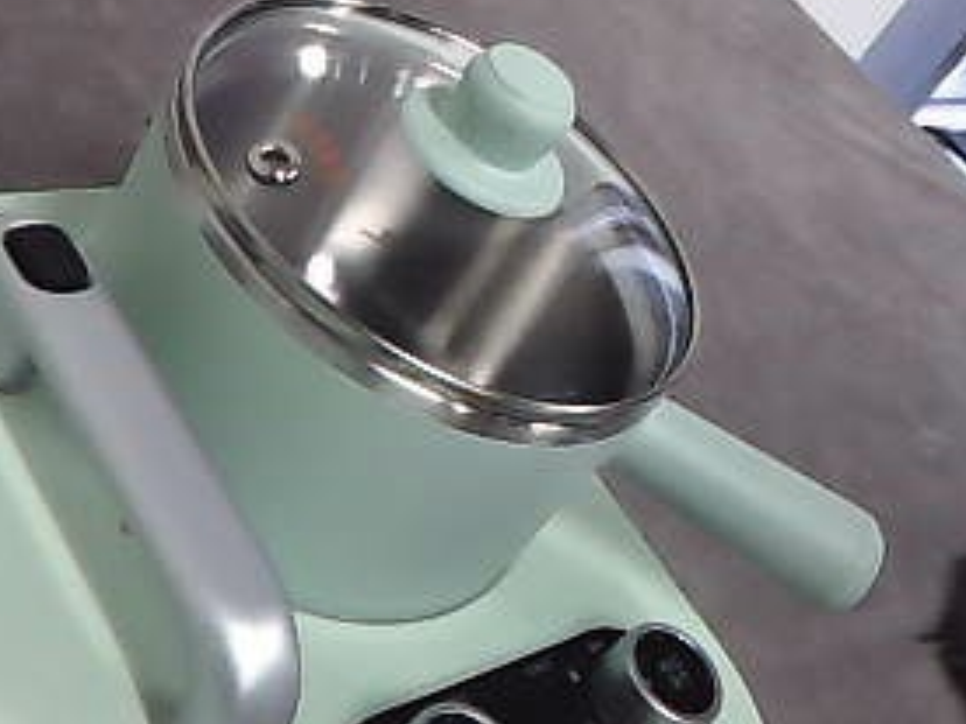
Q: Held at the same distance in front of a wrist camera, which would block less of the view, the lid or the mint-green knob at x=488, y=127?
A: the mint-green knob
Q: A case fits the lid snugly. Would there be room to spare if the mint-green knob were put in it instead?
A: yes
